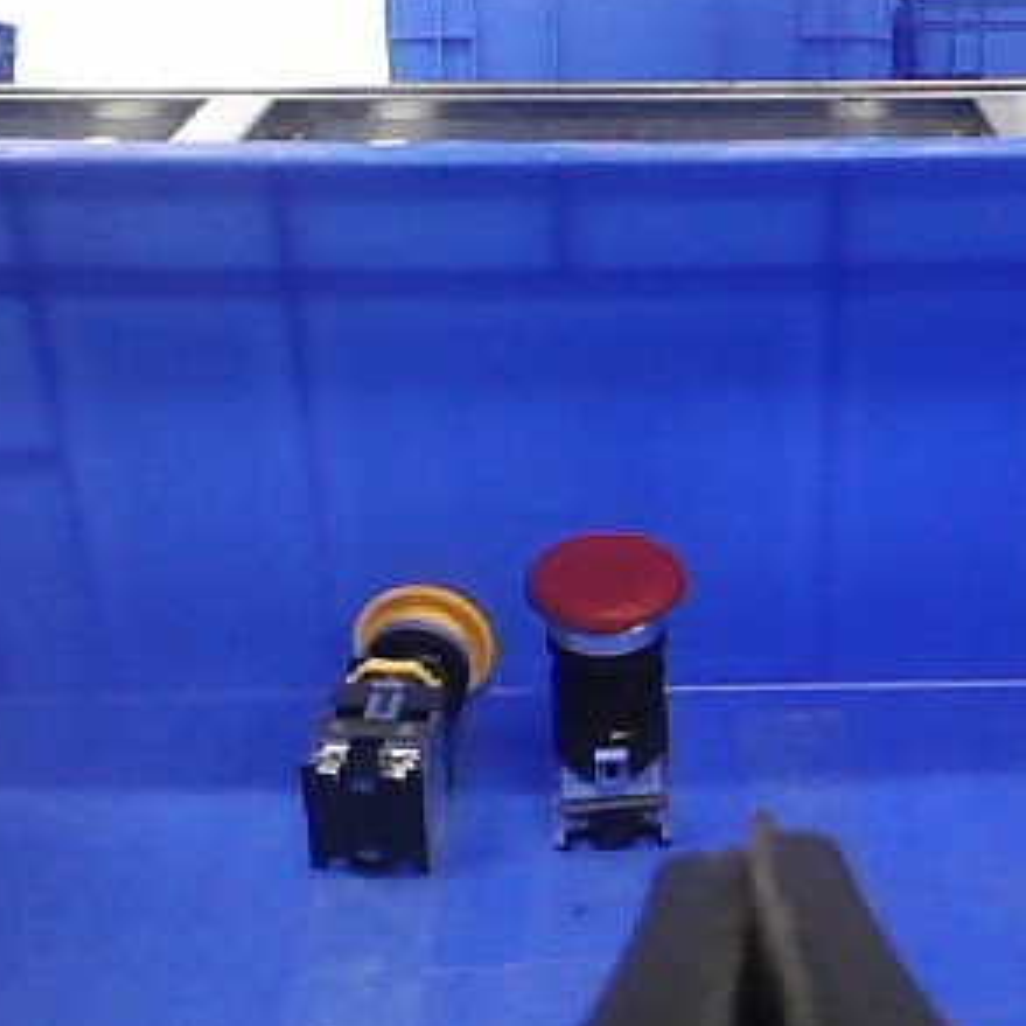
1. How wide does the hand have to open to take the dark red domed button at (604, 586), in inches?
About 1.5 inches.
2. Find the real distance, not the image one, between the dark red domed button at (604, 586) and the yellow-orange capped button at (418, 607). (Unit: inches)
Around 3.2 inches, point to point.
